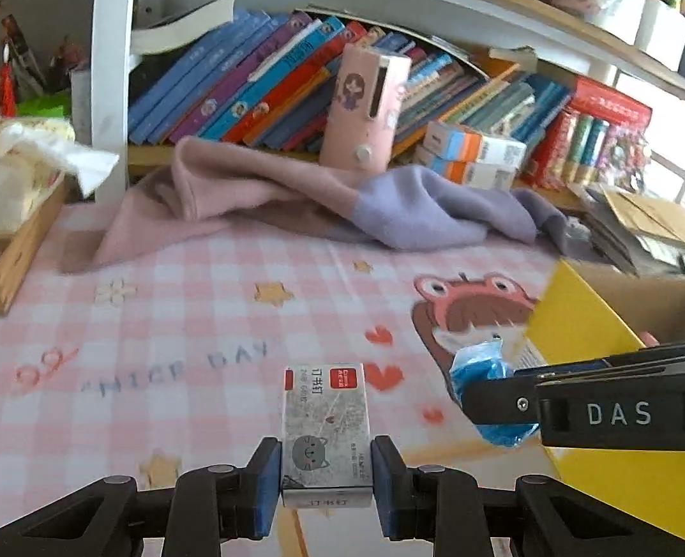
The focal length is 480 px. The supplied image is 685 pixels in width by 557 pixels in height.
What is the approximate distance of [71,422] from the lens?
263mm

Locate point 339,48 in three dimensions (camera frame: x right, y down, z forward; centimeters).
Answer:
(-0.2, -30.1, 57.4)

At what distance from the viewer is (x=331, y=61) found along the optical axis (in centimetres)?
57.7

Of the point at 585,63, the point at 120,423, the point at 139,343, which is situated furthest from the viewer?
the point at 585,63

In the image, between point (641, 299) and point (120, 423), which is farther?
point (641, 299)

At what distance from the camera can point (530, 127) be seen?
702mm

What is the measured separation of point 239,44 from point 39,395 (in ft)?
1.542

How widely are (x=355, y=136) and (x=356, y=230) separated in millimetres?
124

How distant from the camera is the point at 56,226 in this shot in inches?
17.81

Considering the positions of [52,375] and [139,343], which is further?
[139,343]

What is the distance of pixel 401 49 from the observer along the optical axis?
1.920 feet

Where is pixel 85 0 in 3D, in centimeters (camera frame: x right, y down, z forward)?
(-39.7, -45.4, 58.3)

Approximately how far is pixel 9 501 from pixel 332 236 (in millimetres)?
407

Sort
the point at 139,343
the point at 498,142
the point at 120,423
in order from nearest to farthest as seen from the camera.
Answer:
the point at 120,423 < the point at 139,343 < the point at 498,142

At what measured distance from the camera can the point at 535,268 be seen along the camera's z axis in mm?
585

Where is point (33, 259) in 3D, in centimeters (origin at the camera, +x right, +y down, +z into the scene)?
(-30.0, -2.6, 39.6)

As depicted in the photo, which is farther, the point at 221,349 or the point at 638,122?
the point at 638,122

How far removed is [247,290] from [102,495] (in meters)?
0.344

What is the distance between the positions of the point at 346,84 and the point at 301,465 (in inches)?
19.33

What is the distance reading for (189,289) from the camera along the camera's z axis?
0.406m

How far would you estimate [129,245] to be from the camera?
1.368 feet

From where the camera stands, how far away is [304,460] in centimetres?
14.0

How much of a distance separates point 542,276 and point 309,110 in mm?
369
